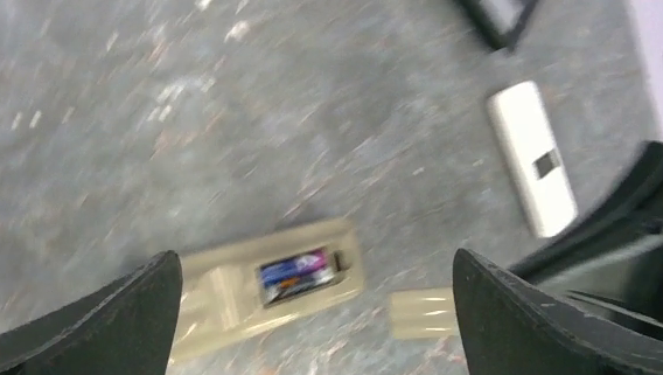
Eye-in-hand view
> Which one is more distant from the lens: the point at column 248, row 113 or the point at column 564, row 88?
The point at column 564, row 88.
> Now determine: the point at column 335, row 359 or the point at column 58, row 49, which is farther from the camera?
The point at column 335, row 359.
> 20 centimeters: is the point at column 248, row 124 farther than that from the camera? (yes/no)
Yes.
